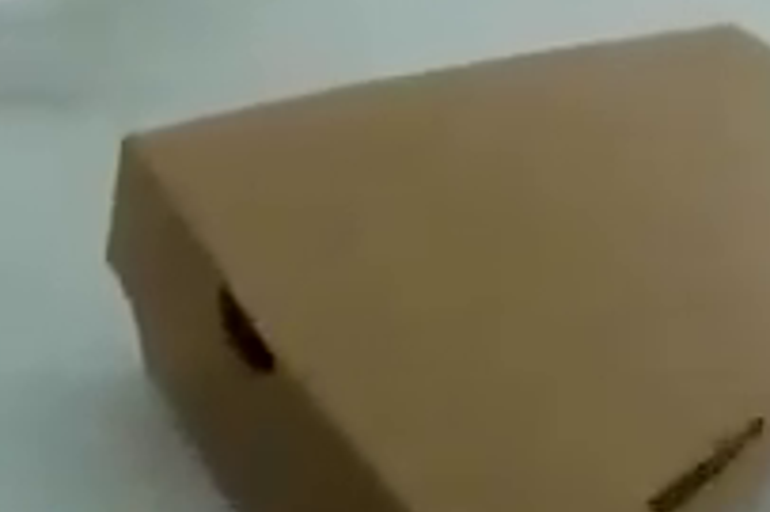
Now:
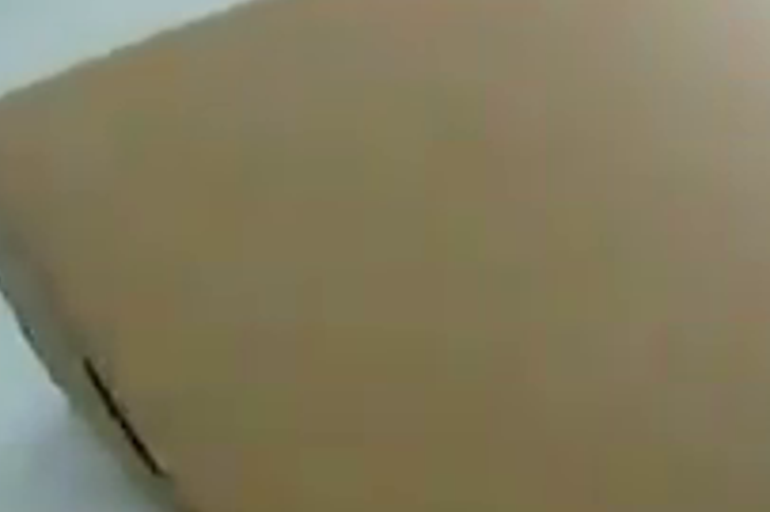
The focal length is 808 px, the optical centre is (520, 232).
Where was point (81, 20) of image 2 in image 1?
hidden
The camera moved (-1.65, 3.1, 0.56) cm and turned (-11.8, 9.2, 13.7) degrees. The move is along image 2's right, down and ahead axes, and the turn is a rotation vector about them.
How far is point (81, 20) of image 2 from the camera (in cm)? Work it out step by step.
Same point in image 1: hidden, so can't triangulate
Depth by eye ≈ 29.4 cm
